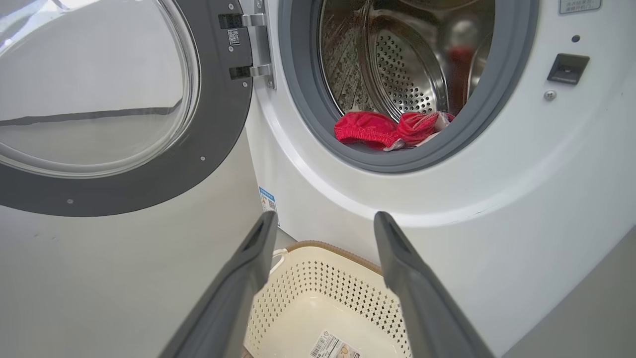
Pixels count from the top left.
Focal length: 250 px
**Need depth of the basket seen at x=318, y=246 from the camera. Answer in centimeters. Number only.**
43.9

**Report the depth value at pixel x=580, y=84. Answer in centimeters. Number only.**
17.5

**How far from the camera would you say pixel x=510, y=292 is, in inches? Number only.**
10.6

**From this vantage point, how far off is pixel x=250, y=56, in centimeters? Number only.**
39.0

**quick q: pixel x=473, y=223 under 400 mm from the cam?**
Yep.

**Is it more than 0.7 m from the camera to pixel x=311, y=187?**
Nope.

